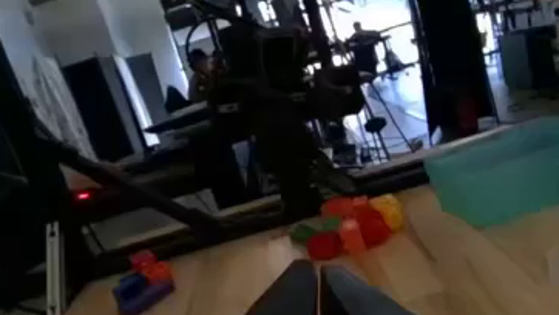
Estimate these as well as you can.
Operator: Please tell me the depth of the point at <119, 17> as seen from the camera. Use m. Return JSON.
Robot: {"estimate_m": 5.024}
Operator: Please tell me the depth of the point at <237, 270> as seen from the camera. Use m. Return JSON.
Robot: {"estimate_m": 0.643}
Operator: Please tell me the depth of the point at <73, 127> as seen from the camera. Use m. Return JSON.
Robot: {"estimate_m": 4.865}
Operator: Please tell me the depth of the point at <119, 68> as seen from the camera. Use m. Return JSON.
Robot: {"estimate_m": 5.057}
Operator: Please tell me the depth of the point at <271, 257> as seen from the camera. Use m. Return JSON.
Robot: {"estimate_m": 0.656}
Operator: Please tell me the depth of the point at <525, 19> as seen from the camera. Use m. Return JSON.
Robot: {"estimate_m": 4.084}
